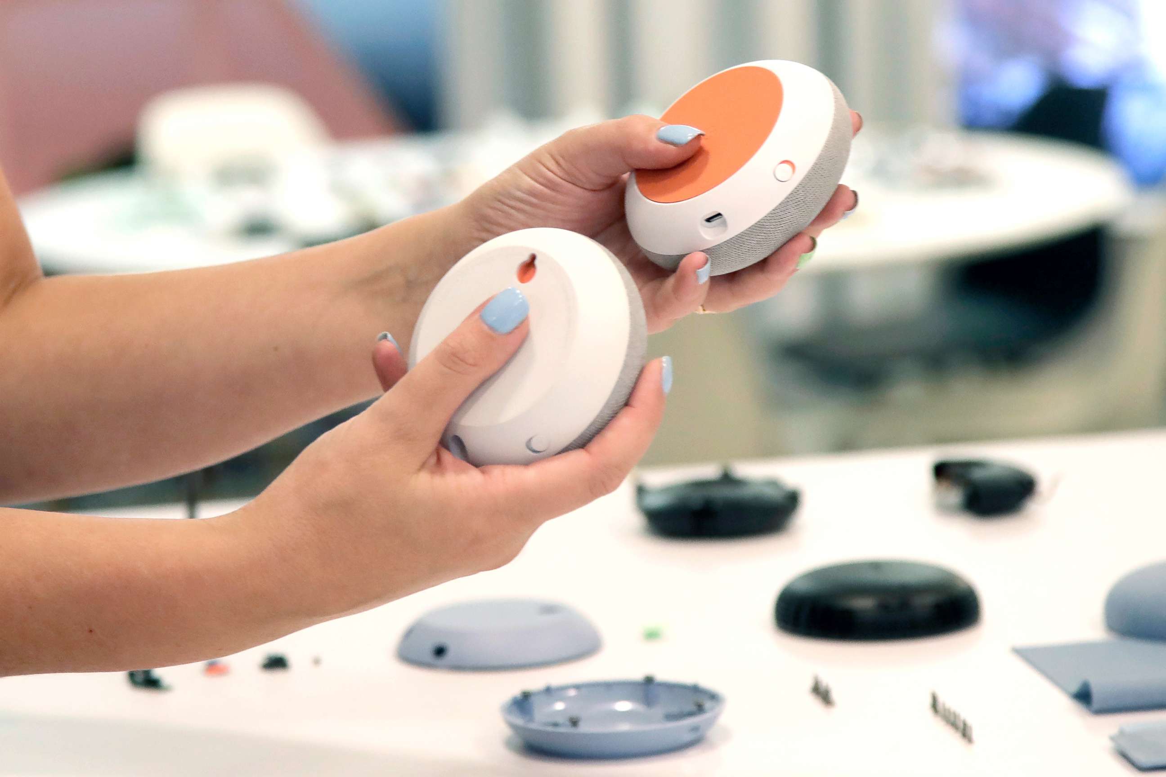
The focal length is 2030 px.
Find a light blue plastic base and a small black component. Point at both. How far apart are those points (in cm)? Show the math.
Light blue plastic base: at (612, 718), depth: about 86.7 cm
Small black component: at (877, 602), depth: about 95.7 cm
Offset in the image plane: about 13.3 cm
Depth offset = 95.7 - 86.7 = 9.0 cm
Distance = sqrt(offset in the image plane^2 + depth offset^2) = sqrt(13.3^2 + 9.0^2) = 16.1 cm
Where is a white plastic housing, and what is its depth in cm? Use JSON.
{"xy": [549, 348], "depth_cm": 83.1}
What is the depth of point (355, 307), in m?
1.03
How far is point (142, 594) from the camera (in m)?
0.82
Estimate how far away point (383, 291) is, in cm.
103.5
